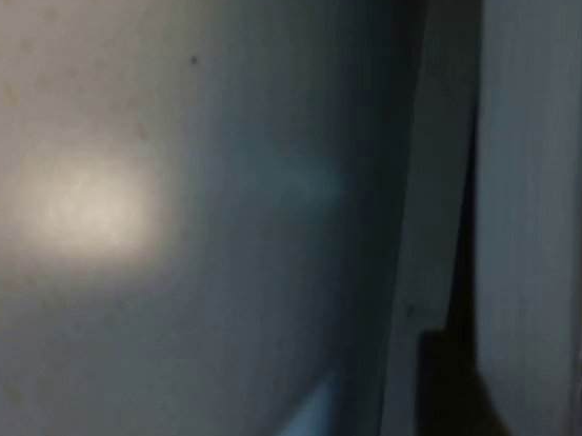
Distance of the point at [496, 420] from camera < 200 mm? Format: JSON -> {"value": true}
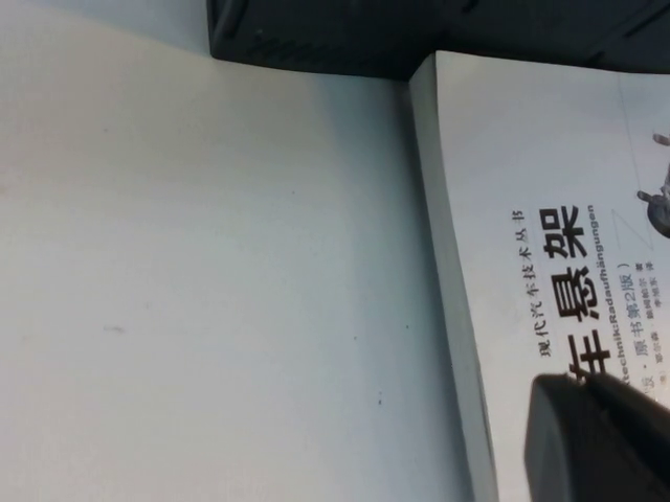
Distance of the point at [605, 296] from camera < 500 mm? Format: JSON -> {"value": true}
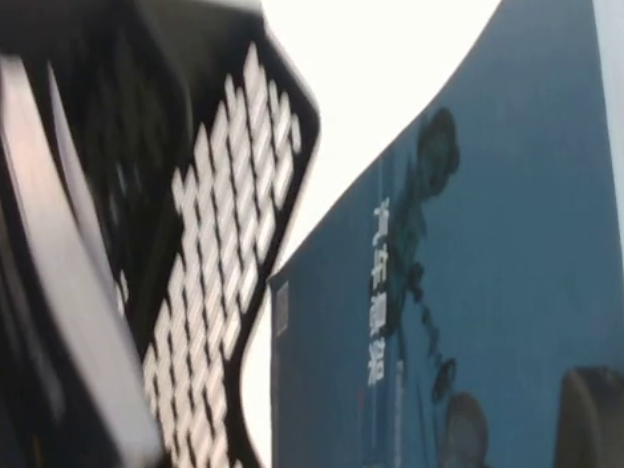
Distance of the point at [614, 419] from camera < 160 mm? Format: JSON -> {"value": true}
